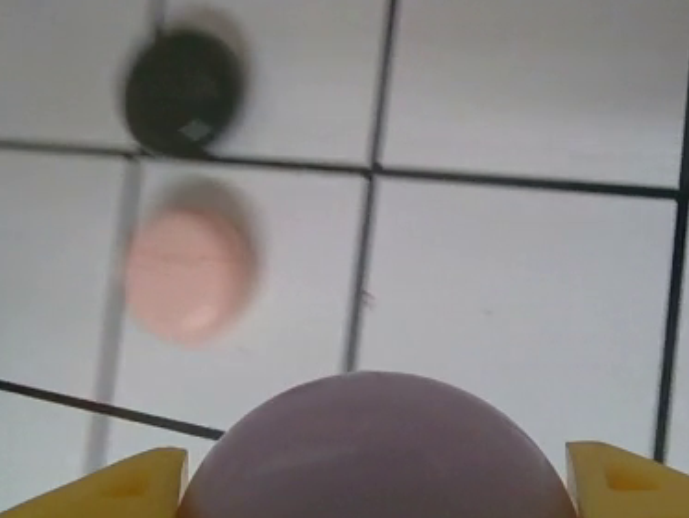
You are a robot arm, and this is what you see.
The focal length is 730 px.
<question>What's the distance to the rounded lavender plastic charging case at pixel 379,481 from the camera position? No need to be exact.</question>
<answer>about 8 centimeters</answer>
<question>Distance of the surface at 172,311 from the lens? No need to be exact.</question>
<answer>about 26 centimeters</answer>
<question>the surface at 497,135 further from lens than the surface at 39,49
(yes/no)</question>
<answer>no</answer>
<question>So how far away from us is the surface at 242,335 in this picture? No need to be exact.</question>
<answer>about 27 centimeters</answer>
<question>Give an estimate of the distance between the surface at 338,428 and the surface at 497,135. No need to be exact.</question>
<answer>about 17 centimeters</answer>
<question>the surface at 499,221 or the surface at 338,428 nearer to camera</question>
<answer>the surface at 338,428</answer>
